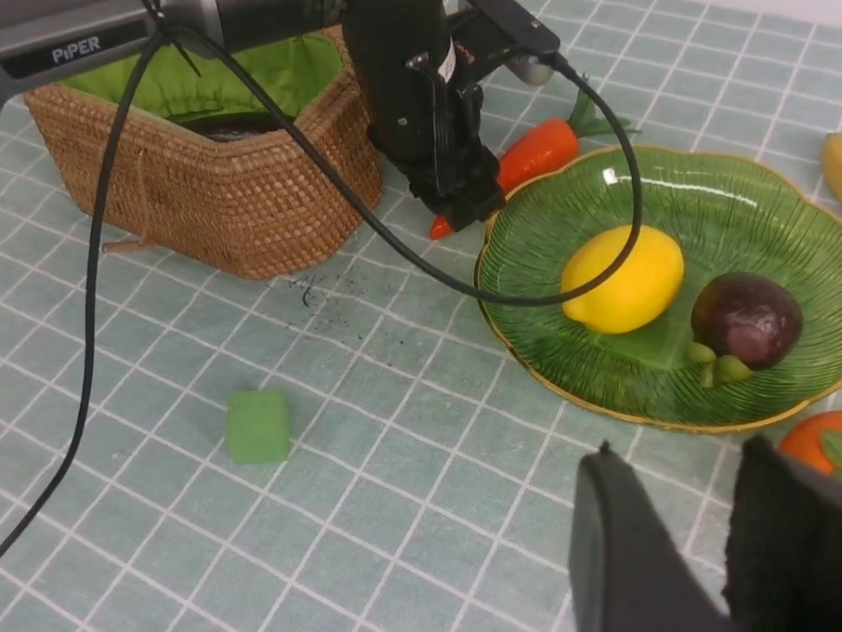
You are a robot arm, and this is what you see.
Operator: Judging by the image, how wide do you think the complete green cube at <256, 425> is, in metres? Just the number.
Robot: 0.041
Operator: Estimate how far from the lens the complete green cube at <256, 425> is. Report lengths in metres. Just the number.
Robot: 0.535
